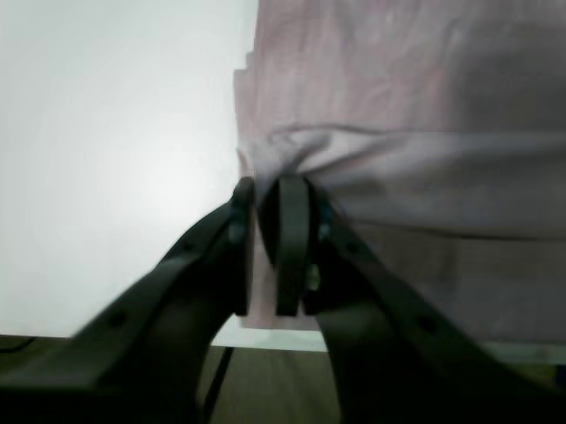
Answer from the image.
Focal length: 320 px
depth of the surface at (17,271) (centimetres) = 19
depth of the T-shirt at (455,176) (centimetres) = 14
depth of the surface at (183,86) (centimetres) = 16
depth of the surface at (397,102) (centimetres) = 14
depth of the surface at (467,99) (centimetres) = 15
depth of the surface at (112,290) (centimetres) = 18
